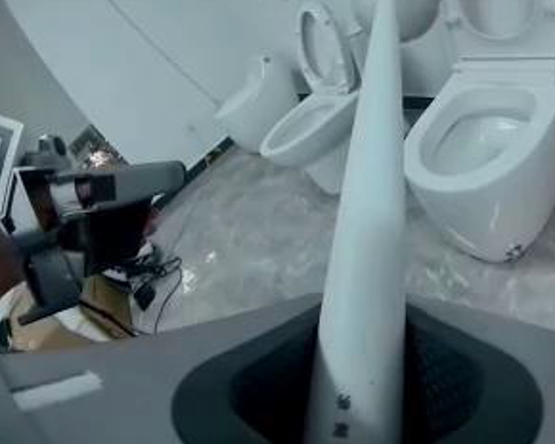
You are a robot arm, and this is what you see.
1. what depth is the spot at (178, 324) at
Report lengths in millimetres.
It's about 1505 mm away.
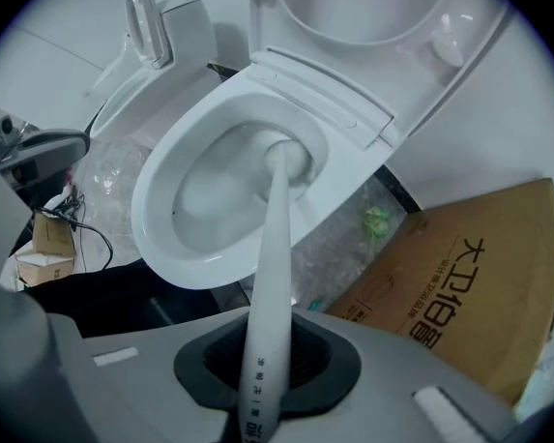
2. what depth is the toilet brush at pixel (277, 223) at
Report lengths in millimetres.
It's about 119 mm away.
